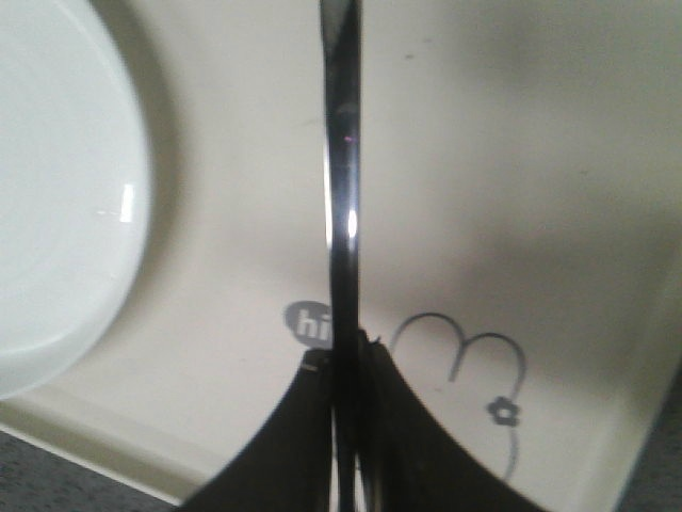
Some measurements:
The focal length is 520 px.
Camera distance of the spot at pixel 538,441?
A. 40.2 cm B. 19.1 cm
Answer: B
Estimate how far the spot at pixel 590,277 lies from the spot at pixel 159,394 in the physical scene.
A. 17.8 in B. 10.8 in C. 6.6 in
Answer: C
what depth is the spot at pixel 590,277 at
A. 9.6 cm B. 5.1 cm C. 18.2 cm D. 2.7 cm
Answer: C
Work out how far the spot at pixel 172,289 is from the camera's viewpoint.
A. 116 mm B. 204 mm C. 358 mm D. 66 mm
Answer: B
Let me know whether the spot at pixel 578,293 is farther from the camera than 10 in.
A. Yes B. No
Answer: B
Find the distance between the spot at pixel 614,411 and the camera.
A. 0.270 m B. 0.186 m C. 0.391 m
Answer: B
